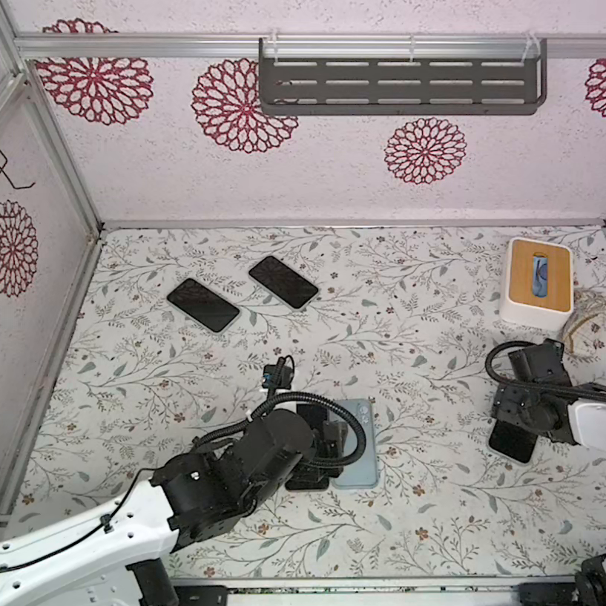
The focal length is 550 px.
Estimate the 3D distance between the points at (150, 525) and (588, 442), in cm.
48.8
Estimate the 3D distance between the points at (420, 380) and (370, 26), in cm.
62.2
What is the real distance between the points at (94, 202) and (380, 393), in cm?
76.2
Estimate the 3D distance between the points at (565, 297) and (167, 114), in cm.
83.7
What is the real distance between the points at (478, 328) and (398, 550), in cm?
44.0
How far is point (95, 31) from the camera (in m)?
0.94
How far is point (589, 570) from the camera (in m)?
0.69
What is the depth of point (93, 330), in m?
1.06
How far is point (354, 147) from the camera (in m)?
1.13
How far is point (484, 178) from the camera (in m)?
1.21
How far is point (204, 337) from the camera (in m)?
1.05
